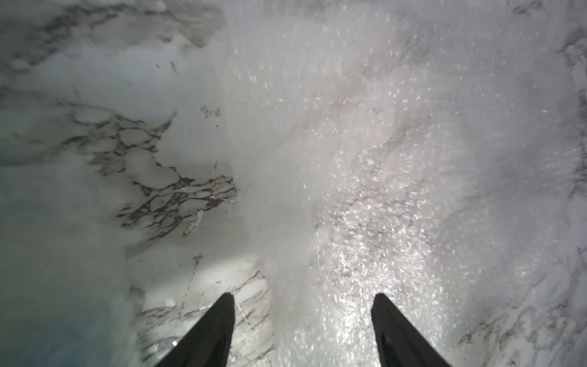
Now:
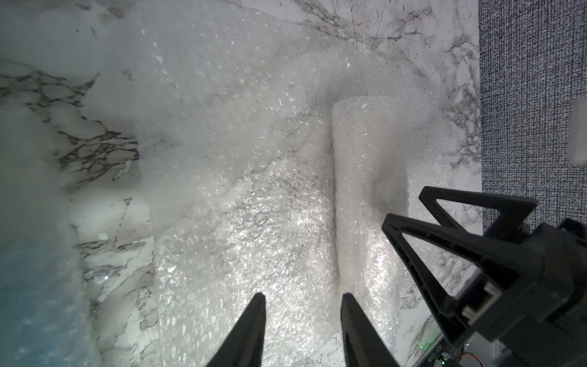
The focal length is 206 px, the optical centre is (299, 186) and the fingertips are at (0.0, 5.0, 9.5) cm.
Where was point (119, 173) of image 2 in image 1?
[191, 226]
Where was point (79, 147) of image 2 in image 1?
[151, 198]
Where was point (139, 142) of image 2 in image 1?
[212, 189]
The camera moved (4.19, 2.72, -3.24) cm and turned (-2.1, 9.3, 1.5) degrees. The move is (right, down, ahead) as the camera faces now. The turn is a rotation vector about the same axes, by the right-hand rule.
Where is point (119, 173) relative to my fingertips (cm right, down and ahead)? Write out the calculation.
Match in image 1: (191, 226)
Lens distortion: small
With the camera's turn undone = (191, 226) rotated by (2.1, -9.3, -1.5) degrees = (146, 226)
Parallax in y = 226 - 173 = 53 px
Pixels from centre = 226 - 186 = 40 px
Depth = (focal length × move down - pixels from centre × move ahead) / parallax = (206 × 2.72 - 40 × (-3.24)) / 53 = (560.32 - (-129.6)) / 53 = 689.92 / 53 = 13.0 cm
Right of the camera = (x - centre x) × depth / focal length = (119 - 299) × 13.0 / 206 = -11.4 cm
Down from the camera = (y - centre y) × depth / focal length = (173 - 186) × 13.0 / 206 = -0.8 cm
From the fingertips = (right, down, depth) - fingertips = (-11.4, -0.8, 13.0) - (0.0, 5.0, 9.5) = (-11.4, -5.8, 3.5) cm
Between the fingers? no
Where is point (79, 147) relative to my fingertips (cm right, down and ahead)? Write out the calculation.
Match in image 1: (151, 198)
Lens distortion: small
With the camera's turn undone = (151, 198) rotated by (2.1, -9.3, -1.5) degrees = (94, 197)
Parallax in y = 197 - 147 = 50 px
Pixels from centre = 197 - 186 = 11 px
Depth = (focal length × move down - pixels from centre × move ahead) / parallax = (206 × 2.72 - 11 × (-3.24)) / 50 = (560.32 - (-35.64)) / 50 = 595.96 / 50 = 11.9 cm
Right of the camera = (x - centre x) × depth / focal length = (79 - 299) × 11.9 / 206 = -12.7 cm
Down from the camera = (y - centre y) × depth / focal length = (147 - 186) × 11.9 / 206 = -2.3 cm
From the fingertips = (right, down, depth) - fingertips = (-12.7, -2.3, 11.9) - (0.0, 5.0, 9.5) = (-12.7, -7.3, 2.4) cm
Between the fingers? no
